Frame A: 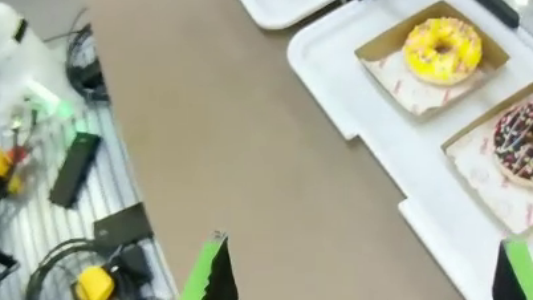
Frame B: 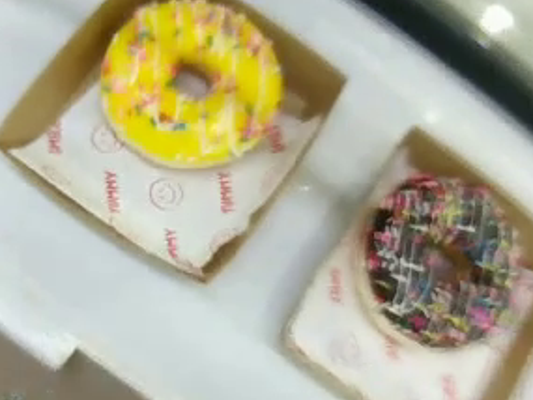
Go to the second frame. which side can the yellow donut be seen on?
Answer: left
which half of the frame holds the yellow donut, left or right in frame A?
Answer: right
